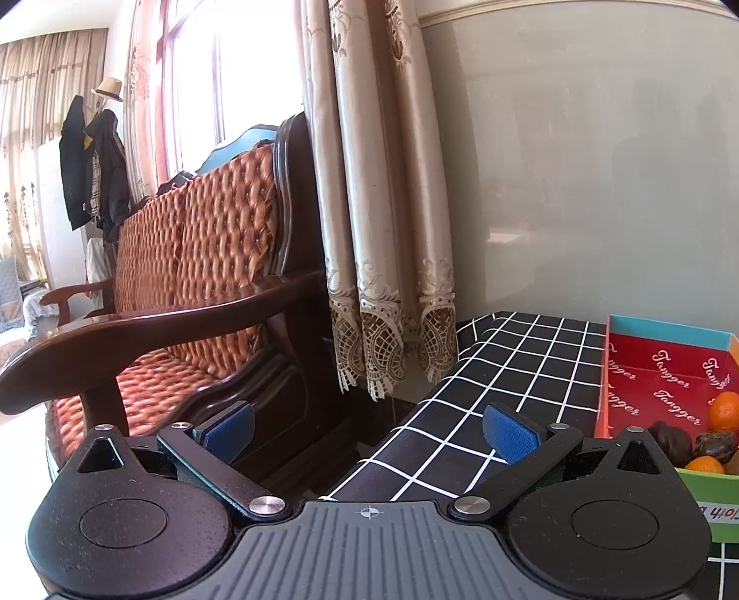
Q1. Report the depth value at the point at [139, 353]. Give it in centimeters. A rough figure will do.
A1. 38 centimetres

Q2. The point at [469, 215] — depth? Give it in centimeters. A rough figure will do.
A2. 57 centimetres

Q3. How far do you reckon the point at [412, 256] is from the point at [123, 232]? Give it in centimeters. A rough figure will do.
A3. 161 centimetres

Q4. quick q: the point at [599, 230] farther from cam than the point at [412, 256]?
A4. no

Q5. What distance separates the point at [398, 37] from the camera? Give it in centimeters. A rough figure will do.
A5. 45 centimetres

